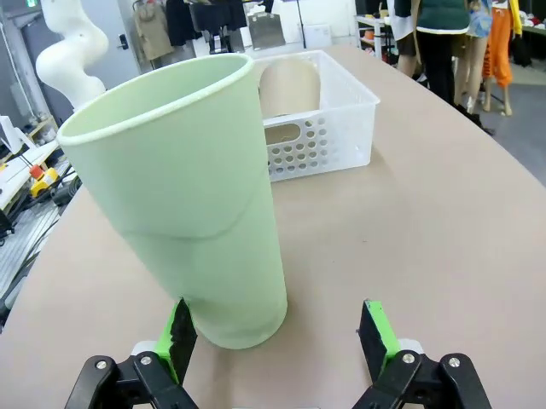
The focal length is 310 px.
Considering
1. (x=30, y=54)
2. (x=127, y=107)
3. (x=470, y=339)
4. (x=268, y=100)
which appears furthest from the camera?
(x=30, y=54)

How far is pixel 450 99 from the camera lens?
164.8 cm

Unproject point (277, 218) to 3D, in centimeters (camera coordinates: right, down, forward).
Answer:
(0.1, 0.5, 27.9)

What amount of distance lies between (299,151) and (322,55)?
0.842 feet

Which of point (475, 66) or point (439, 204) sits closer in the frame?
point (439, 204)

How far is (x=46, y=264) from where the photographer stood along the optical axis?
288 mm

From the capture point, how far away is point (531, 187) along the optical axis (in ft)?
0.80

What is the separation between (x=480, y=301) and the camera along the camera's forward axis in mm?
175

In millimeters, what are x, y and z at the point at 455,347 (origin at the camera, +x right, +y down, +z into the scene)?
(110, 83, 157)

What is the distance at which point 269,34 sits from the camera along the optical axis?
10.800 ft

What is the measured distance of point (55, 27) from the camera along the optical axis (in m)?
0.55

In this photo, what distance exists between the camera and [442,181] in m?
0.28

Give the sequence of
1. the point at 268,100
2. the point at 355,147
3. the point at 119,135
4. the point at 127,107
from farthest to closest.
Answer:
the point at 268,100 > the point at 355,147 > the point at 127,107 > the point at 119,135

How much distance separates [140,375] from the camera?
0.266 ft

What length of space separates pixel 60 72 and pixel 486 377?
91.4cm

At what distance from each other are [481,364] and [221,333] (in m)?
0.16

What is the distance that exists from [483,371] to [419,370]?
0.10 metres

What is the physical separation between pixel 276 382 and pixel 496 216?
228mm

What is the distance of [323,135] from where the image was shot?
0.28 meters

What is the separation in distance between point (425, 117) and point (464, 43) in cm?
181.0

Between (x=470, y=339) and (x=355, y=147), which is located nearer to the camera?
(x=470, y=339)

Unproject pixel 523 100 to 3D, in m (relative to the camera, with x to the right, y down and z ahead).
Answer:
(2.411, -1.100, 2.186)

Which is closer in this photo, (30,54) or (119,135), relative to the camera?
(119,135)
